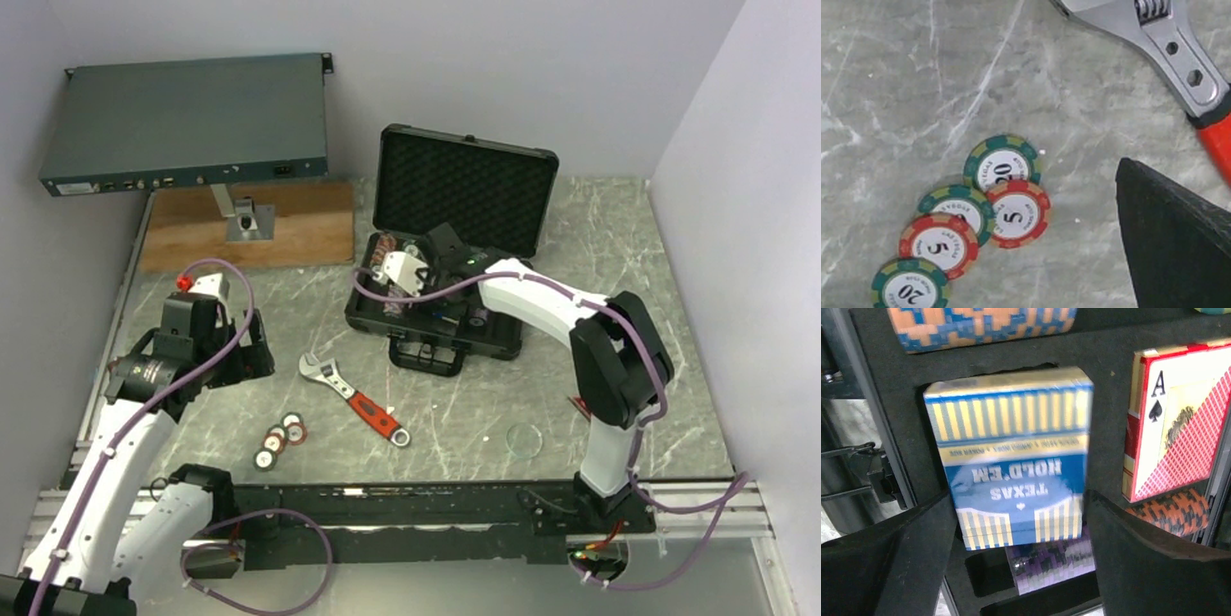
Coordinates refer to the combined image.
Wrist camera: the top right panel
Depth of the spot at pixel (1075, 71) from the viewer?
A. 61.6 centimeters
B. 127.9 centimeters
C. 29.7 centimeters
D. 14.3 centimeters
C
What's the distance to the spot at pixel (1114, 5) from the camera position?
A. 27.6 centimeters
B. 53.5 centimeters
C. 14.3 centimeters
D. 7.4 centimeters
A
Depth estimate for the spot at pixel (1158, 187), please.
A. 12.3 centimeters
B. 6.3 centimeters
A
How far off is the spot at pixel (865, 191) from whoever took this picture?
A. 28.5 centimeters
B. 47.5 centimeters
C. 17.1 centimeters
A
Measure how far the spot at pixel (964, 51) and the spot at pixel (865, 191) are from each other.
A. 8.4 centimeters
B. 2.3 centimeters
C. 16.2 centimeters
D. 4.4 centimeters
A
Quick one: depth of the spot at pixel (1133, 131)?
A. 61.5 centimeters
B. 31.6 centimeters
B
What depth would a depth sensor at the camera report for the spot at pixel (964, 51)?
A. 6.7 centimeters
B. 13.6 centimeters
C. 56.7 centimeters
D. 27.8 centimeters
D
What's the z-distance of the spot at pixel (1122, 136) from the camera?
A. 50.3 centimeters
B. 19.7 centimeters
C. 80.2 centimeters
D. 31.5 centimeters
D
